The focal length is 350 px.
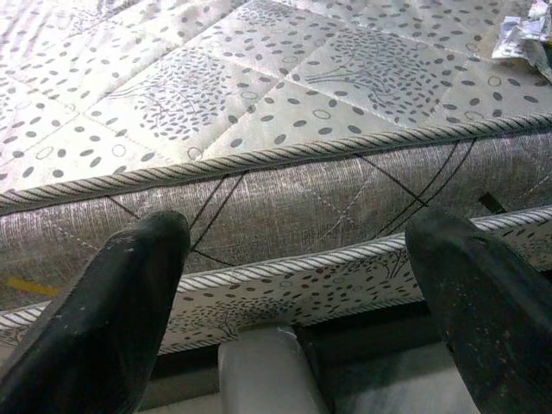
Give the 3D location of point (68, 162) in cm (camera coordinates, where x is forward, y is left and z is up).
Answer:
(21.1, 12.7, 2.8)

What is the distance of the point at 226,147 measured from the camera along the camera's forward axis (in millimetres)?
211

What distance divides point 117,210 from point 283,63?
0.156 meters

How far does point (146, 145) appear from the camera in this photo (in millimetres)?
215

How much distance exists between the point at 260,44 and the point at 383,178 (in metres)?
0.151

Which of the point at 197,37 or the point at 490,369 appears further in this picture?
the point at 197,37

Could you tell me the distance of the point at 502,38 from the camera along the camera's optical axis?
0.840 ft

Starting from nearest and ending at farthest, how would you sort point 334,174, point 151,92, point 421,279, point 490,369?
point 490,369
point 421,279
point 334,174
point 151,92

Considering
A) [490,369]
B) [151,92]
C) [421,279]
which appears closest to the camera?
[490,369]

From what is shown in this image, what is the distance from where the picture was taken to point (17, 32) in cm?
31.0

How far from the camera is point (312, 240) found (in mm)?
218

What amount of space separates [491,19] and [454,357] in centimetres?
30.6

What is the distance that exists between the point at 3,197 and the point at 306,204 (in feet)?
0.552

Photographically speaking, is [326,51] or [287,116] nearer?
[287,116]

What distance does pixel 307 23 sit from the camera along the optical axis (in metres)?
0.291

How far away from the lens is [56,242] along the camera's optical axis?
7.67 inches

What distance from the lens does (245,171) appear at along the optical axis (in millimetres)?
203

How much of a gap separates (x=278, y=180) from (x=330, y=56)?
12.0cm

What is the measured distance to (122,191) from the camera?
196 millimetres

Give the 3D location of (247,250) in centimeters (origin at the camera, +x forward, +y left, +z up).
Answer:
(21.6, 1.9, -2.6)

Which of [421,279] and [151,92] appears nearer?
[421,279]

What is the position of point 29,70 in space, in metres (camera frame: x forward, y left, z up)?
(0.274, 0.195, 0.109)

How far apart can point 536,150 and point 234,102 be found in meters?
0.192
